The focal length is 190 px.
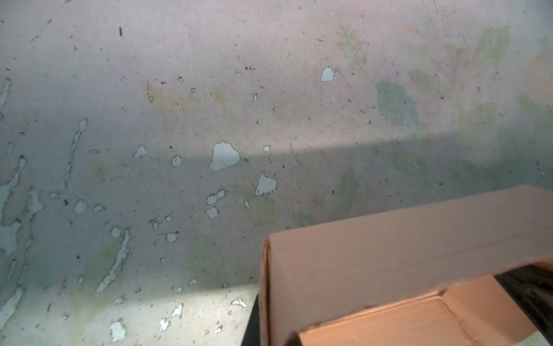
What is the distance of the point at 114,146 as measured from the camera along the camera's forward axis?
128 mm

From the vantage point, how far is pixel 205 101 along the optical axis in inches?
5.43

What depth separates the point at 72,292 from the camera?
12.3cm

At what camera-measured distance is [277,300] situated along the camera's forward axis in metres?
0.08

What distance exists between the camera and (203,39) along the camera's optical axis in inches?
5.46

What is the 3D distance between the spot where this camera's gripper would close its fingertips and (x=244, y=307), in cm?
5.5

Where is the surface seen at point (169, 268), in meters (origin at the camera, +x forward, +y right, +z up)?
(0.132, -0.068, -0.050)

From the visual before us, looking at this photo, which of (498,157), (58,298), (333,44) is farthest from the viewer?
(498,157)

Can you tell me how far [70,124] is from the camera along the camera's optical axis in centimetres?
12.5

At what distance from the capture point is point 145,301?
5.09 inches

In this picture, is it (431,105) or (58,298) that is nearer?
(58,298)

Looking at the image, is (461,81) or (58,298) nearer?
(58,298)

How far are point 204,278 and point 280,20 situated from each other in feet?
0.61

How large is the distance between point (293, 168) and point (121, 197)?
119 mm

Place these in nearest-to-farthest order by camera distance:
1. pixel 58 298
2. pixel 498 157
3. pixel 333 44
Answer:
1. pixel 58 298
2. pixel 333 44
3. pixel 498 157

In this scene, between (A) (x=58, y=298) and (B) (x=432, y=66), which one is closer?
(A) (x=58, y=298)

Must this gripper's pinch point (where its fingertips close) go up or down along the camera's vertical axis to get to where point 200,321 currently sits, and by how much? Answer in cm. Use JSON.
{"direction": "down", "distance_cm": 3.5}

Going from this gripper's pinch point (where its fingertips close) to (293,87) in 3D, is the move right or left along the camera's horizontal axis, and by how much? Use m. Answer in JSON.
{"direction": "right", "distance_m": 0.019}

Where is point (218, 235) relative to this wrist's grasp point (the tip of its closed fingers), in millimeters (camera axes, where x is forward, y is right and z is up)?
(43, -35, 20)

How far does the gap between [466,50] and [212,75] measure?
0.740ft

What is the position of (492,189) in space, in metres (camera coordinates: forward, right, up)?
(0.176, 0.203, 0.000)

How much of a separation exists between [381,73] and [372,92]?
0.02m

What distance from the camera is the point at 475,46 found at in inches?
6.96

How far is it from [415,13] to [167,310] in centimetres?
29.4

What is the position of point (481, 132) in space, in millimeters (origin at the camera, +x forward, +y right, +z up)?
(176, 192, 48)

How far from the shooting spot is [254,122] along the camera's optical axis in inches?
5.63

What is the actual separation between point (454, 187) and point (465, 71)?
9.8 centimetres
